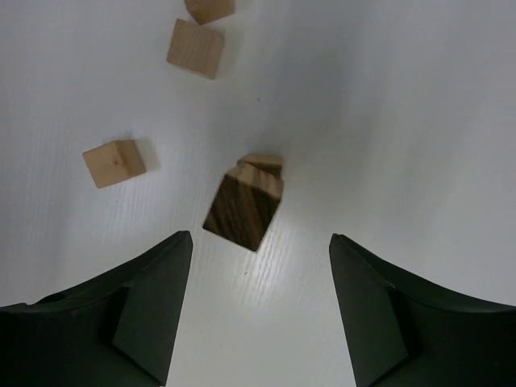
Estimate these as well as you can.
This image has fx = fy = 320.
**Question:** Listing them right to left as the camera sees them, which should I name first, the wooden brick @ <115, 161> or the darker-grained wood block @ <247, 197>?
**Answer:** the darker-grained wood block

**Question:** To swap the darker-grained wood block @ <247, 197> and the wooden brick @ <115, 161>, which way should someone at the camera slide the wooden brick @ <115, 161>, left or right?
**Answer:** right

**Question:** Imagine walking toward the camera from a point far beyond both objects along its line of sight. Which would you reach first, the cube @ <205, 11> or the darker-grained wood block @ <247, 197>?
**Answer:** the cube

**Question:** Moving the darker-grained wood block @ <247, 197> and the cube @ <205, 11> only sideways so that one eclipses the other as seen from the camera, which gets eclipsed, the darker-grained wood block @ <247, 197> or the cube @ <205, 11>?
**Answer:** the cube

